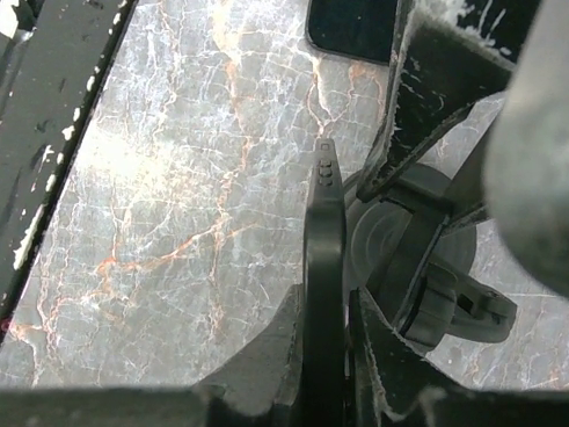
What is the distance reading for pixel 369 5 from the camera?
31.2 centimetres

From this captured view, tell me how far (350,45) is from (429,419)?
31.0 cm

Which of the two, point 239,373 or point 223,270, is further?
point 223,270

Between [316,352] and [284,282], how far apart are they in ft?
0.866

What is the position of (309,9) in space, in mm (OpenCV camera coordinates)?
(17, -124, 312)

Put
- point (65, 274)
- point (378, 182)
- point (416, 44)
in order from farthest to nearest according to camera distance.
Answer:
point (65, 274)
point (378, 182)
point (416, 44)

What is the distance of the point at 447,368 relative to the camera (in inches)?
14.73

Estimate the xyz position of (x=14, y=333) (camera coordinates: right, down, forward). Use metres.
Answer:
(-0.178, 0.080, 0.349)

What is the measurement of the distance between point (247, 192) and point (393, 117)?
22.4 centimetres

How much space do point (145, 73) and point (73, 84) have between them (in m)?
0.042

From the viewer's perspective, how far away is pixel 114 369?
0.359 meters

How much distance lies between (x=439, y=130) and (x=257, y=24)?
229 mm

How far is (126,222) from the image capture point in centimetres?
33.8

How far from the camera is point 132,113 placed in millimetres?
325

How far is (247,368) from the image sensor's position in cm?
8.5

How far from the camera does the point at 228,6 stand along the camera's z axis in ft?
1.033

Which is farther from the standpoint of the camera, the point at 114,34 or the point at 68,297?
the point at 68,297

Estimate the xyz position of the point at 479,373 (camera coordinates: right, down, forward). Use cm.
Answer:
(15.4, 12.6, 37.7)

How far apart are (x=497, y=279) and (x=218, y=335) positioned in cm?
21.0

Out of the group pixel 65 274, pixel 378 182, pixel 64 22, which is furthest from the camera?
pixel 65 274

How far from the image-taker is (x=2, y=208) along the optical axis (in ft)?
1.089

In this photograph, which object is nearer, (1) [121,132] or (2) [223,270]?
(1) [121,132]

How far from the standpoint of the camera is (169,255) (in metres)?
0.344
